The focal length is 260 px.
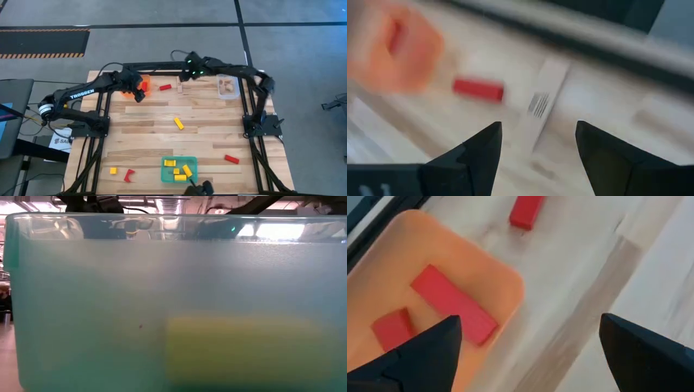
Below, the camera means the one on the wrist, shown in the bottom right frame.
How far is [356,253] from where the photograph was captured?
26.0cm

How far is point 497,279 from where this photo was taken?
0.266 metres

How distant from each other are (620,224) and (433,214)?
0.203 m

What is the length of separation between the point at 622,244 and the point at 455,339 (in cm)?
23.1

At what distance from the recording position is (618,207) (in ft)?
0.929

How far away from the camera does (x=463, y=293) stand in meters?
0.248

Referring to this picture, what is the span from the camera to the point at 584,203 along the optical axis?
0.284 meters

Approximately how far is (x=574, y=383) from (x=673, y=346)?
18.3 centimetres

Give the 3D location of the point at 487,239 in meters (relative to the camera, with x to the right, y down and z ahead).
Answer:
(-0.036, -0.058, 0.275)

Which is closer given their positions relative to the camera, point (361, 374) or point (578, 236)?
point (361, 374)

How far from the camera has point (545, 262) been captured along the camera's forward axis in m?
0.271

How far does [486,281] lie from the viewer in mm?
265

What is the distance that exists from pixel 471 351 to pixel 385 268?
111 mm

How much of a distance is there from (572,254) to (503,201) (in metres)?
0.096

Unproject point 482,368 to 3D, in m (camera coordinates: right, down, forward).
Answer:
(-0.036, 0.070, 0.250)

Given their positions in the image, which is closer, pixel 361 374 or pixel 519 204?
pixel 361 374

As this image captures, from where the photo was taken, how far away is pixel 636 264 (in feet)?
0.888

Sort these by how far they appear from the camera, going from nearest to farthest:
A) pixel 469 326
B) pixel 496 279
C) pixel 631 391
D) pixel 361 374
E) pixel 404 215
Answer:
pixel 361 374
pixel 631 391
pixel 404 215
pixel 469 326
pixel 496 279

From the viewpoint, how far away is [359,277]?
0.687 ft

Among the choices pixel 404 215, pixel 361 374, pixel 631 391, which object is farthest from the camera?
pixel 404 215

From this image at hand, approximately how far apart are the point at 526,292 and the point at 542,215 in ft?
0.287

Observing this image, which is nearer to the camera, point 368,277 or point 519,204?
point 368,277

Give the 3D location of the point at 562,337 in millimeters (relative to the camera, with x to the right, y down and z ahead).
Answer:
(40, 41, 256)
